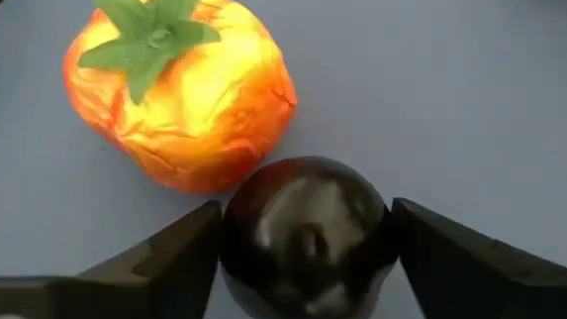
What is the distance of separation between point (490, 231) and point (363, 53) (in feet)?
0.330

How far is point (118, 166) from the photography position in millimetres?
152

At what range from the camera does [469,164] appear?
5.90 inches

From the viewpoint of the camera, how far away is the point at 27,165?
143 millimetres

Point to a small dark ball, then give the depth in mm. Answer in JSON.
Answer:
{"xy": [305, 228], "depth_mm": 85}

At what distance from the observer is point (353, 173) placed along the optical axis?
0.329ft

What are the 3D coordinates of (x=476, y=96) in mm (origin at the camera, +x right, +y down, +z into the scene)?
(94, -31, 157)

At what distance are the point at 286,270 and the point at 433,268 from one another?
1.46 inches

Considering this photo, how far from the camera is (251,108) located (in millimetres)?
103

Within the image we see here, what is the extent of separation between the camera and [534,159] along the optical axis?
0.151 meters

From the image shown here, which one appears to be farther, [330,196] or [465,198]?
[465,198]

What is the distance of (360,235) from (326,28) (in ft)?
0.395

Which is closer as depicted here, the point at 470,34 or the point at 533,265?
the point at 533,265

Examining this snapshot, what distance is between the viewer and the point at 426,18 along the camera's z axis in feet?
0.557

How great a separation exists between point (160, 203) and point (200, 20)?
0.085 m

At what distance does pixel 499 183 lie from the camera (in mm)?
148

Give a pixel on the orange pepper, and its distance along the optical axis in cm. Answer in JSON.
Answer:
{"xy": [179, 95], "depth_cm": 9.5}

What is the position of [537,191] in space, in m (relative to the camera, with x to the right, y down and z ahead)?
(0.115, 0.015, 0.147)

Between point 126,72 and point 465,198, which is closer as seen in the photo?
point 126,72
